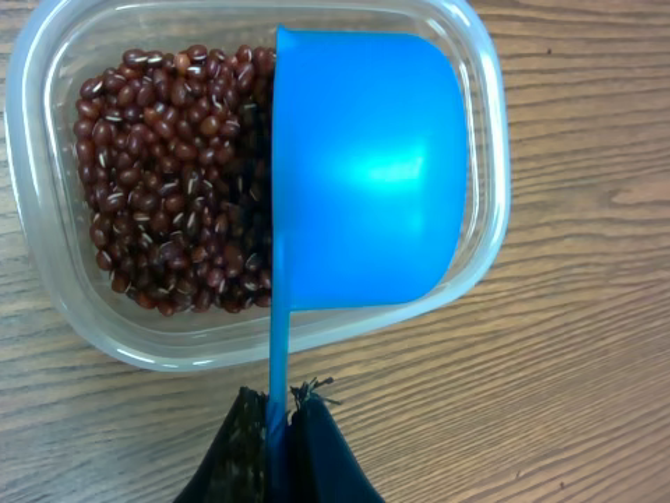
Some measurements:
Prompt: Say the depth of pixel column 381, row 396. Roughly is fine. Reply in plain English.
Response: It's about 247 millimeters away.

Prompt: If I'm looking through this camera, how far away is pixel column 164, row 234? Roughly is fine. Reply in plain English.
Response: The camera is 140 millimeters from pixel column 164, row 234.

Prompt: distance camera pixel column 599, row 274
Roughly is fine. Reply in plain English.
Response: Maybe 318 millimeters.

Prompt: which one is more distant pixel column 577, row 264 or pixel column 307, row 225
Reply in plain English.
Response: Pixel column 577, row 264 is deeper.

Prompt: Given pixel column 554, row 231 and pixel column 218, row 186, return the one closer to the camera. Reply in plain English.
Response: The closer one is pixel column 218, row 186.

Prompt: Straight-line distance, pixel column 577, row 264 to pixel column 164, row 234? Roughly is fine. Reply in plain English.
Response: Roughly 269 millimeters in a straight line.

